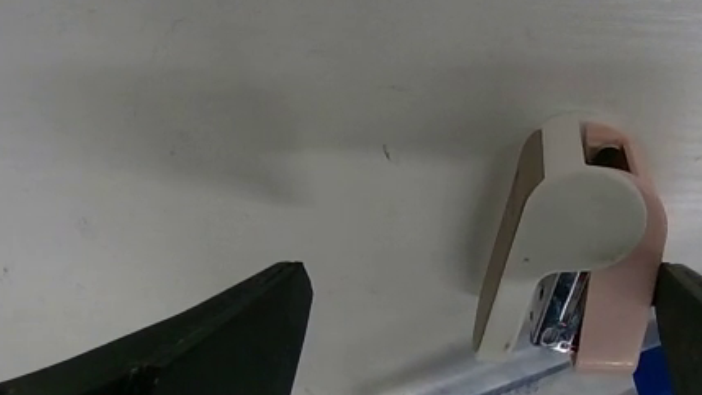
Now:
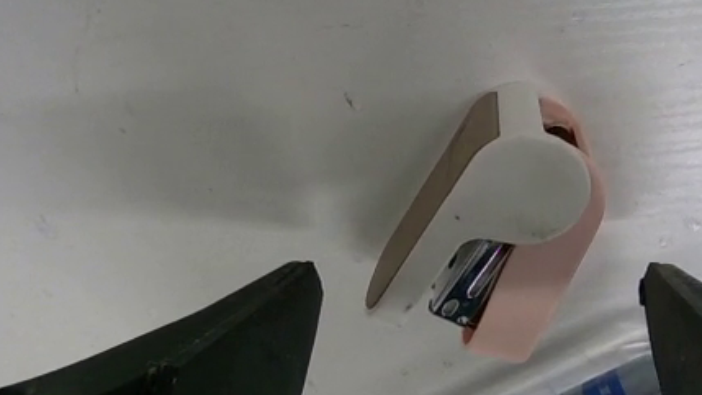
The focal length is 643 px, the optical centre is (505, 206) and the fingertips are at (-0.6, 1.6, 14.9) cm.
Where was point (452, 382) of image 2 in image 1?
[408, 361]
